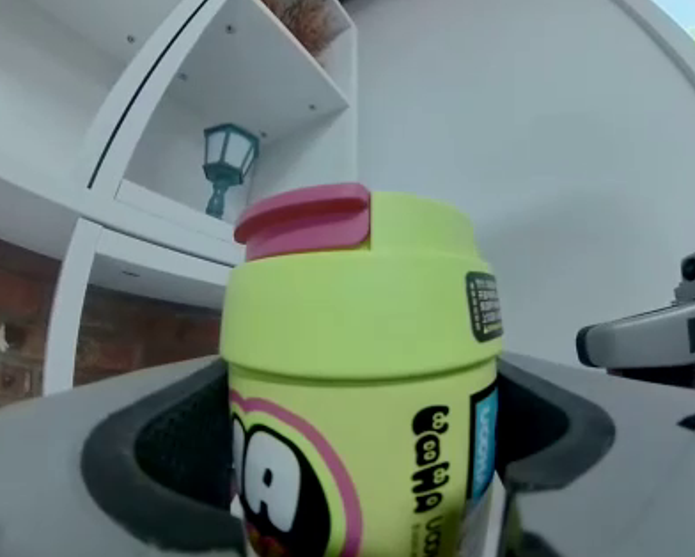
Prompt: From the camera, how far is the surface at (x=188, y=117)?
a. 18 cm
b. 9 cm
c. 81 cm
d. 38 cm
Response: d. 38 cm

Prompt: Which is farther away in this picture, the surface at (x=188, y=219) or the surface at (x=188, y=385)?
a. the surface at (x=188, y=219)
b. the surface at (x=188, y=385)
Response: a. the surface at (x=188, y=219)

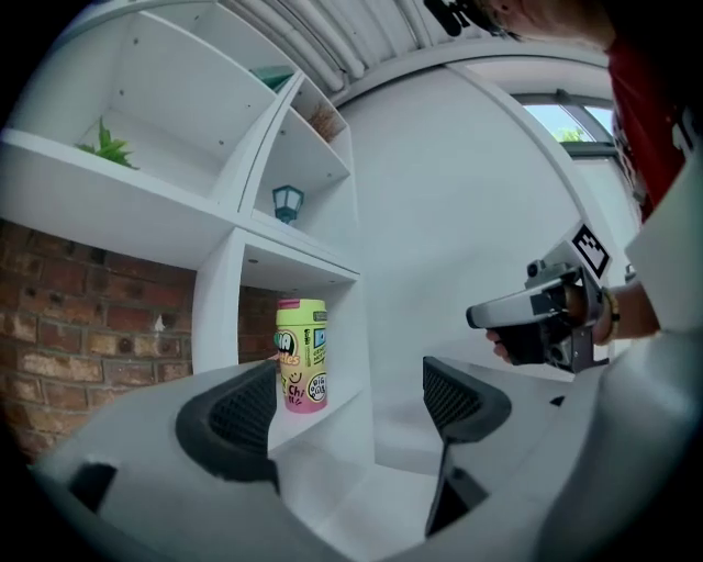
Prompt: From the camera, how far is the surface at (x=258, y=136)?
a. 10 cm
b. 19 cm
Response: b. 19 cm

Prompt: Which is farther away in this picture, the surface at (x=330, y=341) or the surface at (x=428, y=157)?
a. the surface at (x=428, y=157)
b. the surface at (x=330, y=341)
Response: a. the surface at (x=428, y=157)

